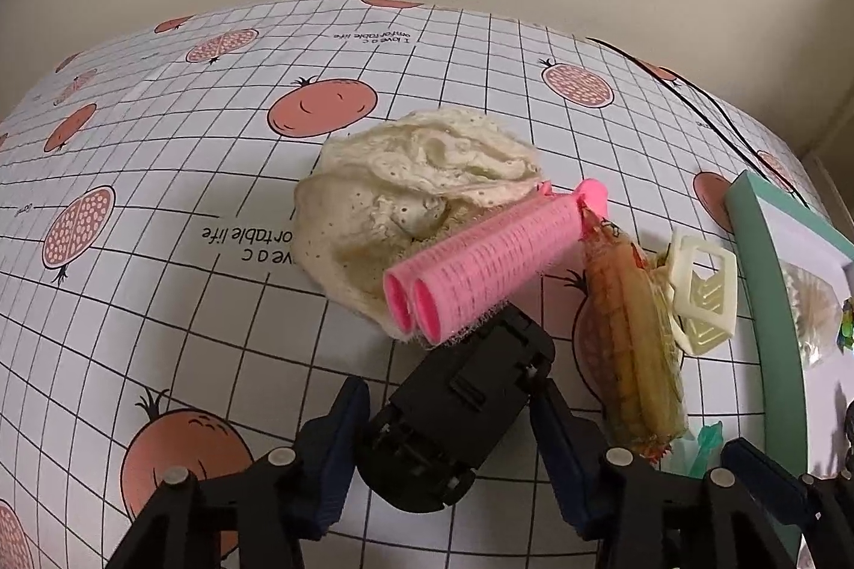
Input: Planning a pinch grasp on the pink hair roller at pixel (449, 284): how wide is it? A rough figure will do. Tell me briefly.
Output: 1 in
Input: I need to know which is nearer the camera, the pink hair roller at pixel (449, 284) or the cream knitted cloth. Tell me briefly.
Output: The nearer one is the pink hair roller.
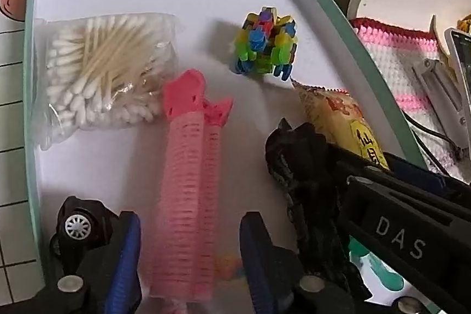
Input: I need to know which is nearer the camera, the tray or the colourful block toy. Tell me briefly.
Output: The nearer one is the tray.
